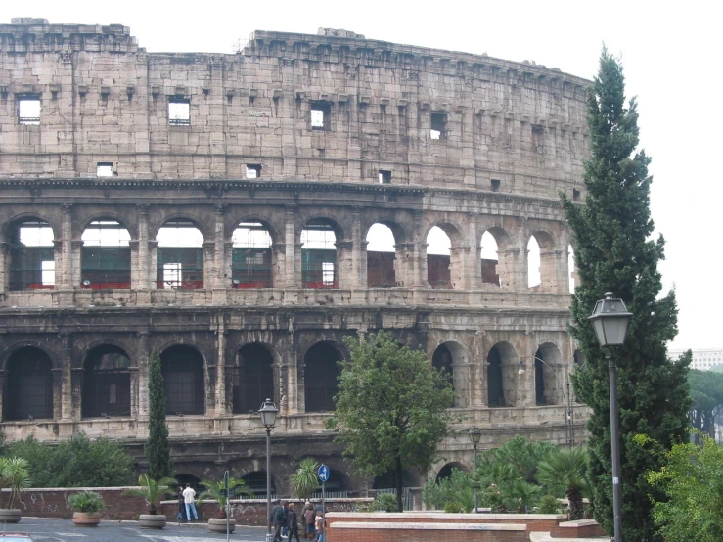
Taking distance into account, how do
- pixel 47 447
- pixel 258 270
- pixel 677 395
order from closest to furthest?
pixel 677 395 → pixel 47 447 → pixel 258 270

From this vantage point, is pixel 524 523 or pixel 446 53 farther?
pixel 446 53

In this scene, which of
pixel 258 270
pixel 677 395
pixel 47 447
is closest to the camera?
pixel 677 395

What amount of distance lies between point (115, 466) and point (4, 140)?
45.9 feet

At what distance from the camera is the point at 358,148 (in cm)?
4800

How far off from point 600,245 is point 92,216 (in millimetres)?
25810

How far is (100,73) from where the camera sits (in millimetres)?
45719

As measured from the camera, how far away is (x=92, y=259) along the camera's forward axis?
1821 inches

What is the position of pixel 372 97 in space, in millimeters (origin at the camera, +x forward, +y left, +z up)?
(48469, -445, 7188)

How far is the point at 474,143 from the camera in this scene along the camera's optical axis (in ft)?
166

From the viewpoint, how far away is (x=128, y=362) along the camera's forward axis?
4566 centimetres

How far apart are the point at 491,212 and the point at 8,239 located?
20.1m

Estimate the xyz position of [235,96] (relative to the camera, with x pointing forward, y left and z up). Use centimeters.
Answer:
(4662, 503, 695)

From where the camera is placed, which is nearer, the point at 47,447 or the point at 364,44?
the point at 47,447

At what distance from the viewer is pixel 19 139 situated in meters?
45.2

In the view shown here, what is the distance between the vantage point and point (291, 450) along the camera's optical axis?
44.8 m

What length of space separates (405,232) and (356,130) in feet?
15.4

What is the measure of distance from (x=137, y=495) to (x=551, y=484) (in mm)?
13482

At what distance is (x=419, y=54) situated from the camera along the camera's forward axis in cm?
4928

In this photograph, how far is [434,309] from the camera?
48.3 meters

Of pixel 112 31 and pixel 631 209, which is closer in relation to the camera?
pixel 631 209

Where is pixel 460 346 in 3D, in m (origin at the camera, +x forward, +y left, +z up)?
(49.41, -4.17, -3.20)

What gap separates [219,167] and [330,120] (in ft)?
16.6
